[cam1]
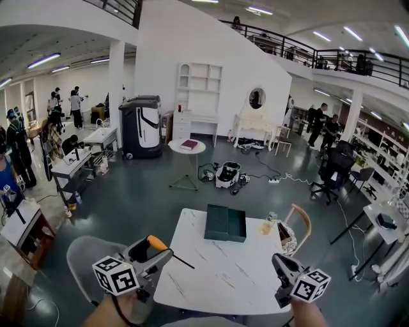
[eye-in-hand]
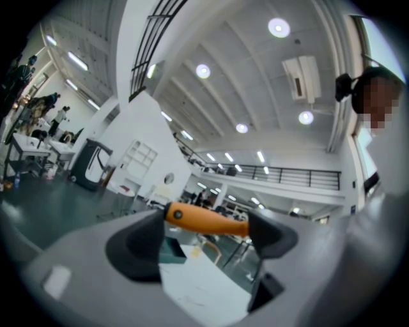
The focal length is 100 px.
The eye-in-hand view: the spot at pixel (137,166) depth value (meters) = 2.93
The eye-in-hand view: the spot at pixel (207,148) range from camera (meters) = 7.96
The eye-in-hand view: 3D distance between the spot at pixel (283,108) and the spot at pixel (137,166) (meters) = 6.61
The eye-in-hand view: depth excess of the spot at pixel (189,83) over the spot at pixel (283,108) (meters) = 1.08
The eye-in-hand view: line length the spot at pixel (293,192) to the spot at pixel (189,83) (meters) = 7.07
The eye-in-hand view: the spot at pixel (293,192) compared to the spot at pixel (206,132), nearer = spot at pixel (293,192)
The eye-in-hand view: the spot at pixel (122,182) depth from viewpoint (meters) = 2.27
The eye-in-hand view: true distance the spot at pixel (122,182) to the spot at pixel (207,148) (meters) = 6.55
